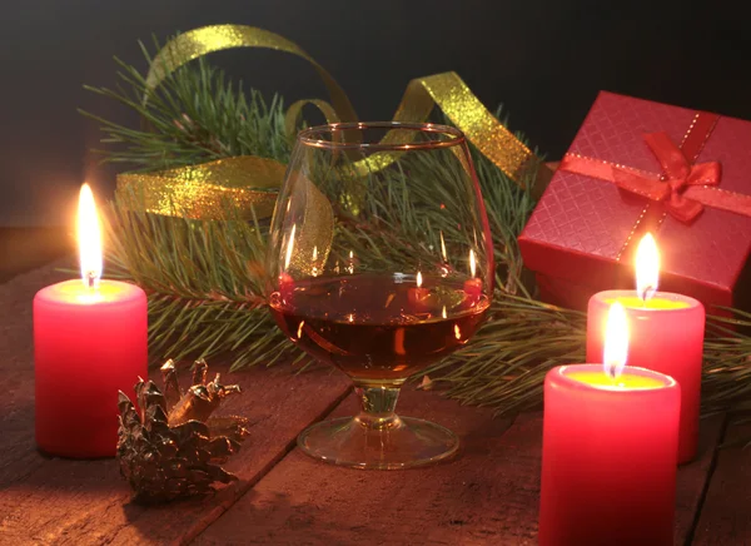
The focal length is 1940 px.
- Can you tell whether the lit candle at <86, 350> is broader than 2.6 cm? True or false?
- True.
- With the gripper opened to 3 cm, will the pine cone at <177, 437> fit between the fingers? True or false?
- False.
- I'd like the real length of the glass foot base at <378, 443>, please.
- 6.0 cm.
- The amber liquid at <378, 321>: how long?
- 7.4 cm.
